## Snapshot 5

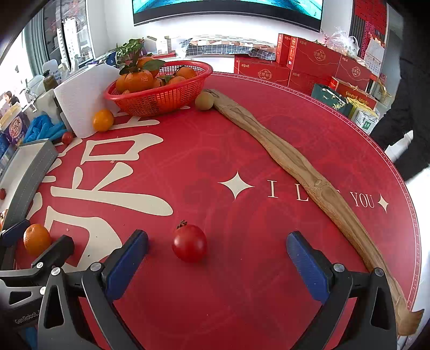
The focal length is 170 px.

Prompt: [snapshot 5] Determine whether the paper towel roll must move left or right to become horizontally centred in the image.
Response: Right.

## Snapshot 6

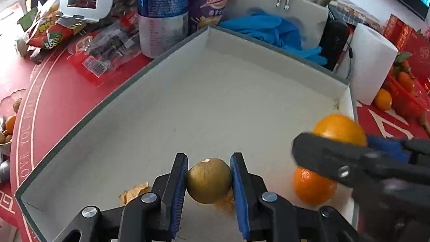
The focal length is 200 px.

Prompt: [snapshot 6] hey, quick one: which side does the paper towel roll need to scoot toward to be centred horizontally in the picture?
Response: Left.

